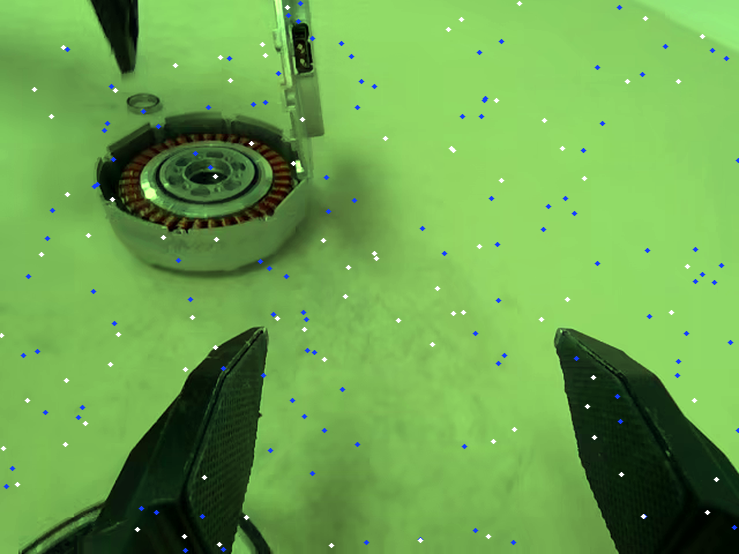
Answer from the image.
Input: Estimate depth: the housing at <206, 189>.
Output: 18.6cm
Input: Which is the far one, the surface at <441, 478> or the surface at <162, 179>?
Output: The surface at <162, 179>
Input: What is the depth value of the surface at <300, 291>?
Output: 18.1cm
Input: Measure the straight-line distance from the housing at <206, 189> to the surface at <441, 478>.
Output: 14.0cm
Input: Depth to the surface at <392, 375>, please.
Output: 15.9cm
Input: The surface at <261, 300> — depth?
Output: 17.5cm
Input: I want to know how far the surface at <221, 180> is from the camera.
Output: 20.1cm
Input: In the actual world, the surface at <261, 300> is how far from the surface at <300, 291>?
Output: 1.6cm
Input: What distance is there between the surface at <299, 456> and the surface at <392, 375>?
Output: 4.2cm
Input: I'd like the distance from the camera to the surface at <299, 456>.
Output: 13.5cm
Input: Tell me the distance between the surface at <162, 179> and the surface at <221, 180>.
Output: 2.5cm
